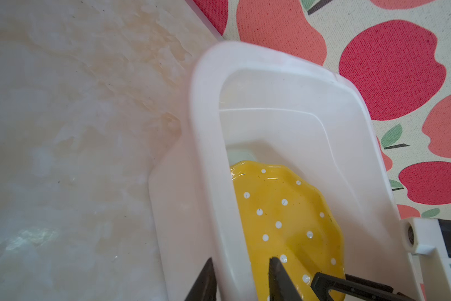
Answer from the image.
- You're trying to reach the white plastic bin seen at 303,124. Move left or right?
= right
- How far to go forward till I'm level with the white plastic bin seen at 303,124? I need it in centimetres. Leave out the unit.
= 15.5
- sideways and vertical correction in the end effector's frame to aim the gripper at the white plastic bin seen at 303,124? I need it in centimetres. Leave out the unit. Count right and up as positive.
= (7.2, 2.3)
